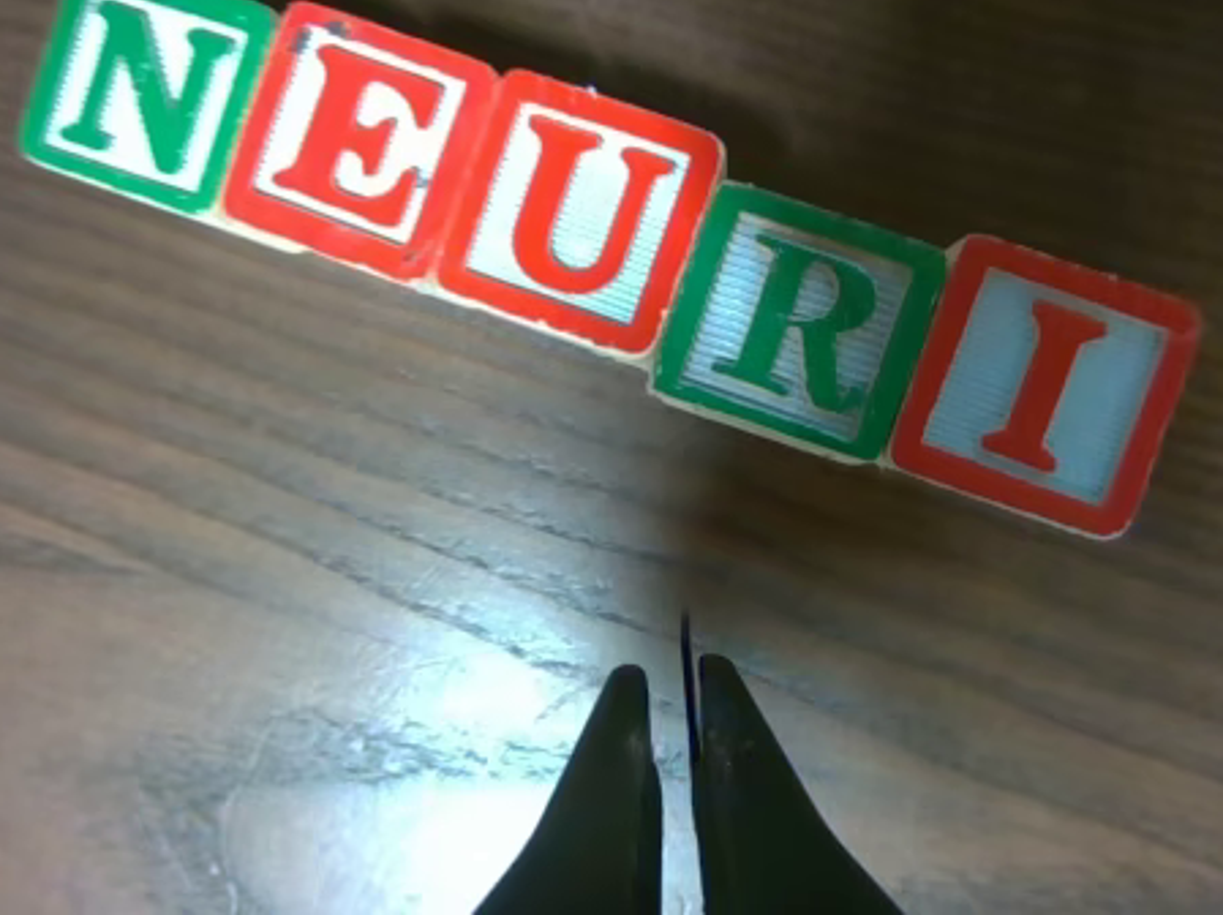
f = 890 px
Planning a pinch grasp: is the block @ (x=1058, y=355) narrower than the 1.7 centimetres finger gap?
A) No
B) Yes
A
Compute the depth of the block @ (x=1058, y=355) in camera coordinates.
A) 10 centimetres
B) 42 centimetres
C) 85 centimetres
D) 21 centimetres
A
